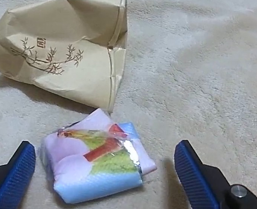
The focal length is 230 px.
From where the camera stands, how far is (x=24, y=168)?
0.317 feet

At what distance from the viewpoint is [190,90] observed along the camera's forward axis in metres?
0.164

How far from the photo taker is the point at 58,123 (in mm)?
133

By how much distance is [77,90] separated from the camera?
13.4 cm

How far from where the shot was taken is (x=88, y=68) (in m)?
0.140

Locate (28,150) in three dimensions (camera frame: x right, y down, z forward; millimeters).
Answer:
(-48, 23, 103)

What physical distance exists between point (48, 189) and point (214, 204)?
0.266 ft

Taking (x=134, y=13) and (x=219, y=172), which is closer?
(x=219, y=172)

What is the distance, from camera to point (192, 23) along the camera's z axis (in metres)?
0.211

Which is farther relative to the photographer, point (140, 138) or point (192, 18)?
point (192, 18)

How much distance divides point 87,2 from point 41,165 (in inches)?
3.86

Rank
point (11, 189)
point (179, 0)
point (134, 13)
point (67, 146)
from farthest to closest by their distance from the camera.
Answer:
point (179, 0) → point (134, 13) → point (67, 146) → point (11, 189)

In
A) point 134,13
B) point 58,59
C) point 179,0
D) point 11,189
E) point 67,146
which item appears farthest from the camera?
point 179,0

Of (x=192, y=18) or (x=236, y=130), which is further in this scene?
(x=192, y=18)

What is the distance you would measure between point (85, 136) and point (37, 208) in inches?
1.81

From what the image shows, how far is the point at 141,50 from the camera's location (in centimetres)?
17.9

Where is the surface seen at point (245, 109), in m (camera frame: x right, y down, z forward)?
(0.090, 0.005, 0.161)

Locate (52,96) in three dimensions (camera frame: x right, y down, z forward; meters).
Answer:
(-0.049, -0.005, 0.143)

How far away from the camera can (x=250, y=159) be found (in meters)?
0.137

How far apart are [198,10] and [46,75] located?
0.593 ft

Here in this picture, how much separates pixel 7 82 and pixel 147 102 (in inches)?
3.87

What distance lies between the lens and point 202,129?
0.146 meters

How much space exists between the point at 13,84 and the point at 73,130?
64mm
